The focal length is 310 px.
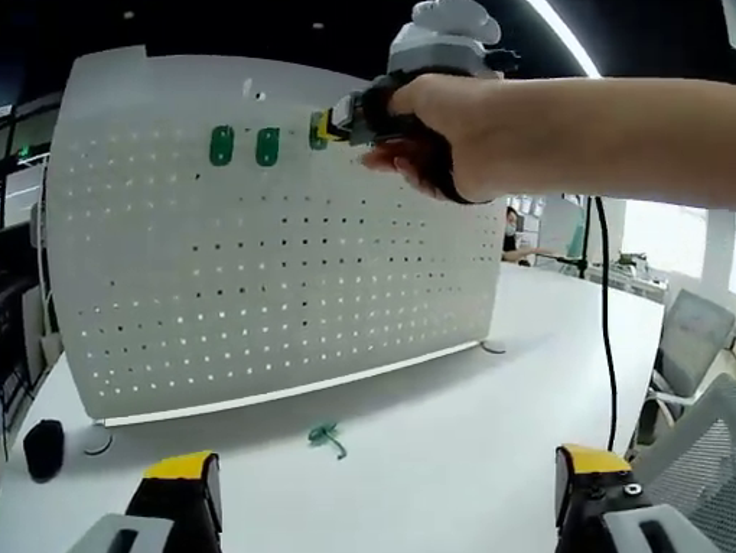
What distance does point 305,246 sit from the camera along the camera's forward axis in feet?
1.19

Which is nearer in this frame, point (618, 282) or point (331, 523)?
point (331, 523)

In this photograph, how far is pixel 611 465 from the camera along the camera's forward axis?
0.206ft

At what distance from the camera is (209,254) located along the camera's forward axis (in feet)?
0.99

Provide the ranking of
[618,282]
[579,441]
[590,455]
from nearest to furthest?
[590,455] < [579,441] < [618,282]

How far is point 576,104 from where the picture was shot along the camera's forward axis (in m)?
0.09

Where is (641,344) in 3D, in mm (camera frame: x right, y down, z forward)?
(776, 167, 592)

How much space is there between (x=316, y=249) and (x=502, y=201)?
385mm

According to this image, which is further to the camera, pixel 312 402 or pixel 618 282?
pixel 618 282

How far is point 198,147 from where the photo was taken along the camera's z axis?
0.27 metres

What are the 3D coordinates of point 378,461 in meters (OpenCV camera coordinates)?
(0.009, 0.191, 0.277)

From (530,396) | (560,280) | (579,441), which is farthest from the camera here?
(560,280)

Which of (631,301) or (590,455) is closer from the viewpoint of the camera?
(590,455)

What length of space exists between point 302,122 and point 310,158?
0.153 feet

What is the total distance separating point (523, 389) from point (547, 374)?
88 millimetres

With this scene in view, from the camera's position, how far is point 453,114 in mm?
136

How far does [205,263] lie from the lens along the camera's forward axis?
303 mm

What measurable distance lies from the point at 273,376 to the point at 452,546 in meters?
0.29

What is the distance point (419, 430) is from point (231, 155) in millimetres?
382

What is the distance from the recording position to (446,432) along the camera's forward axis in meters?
0.32

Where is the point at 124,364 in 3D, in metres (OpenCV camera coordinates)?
(-0.288, 0.091, 0.263)

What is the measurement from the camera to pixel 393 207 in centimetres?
41.5

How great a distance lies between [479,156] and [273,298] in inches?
11.36
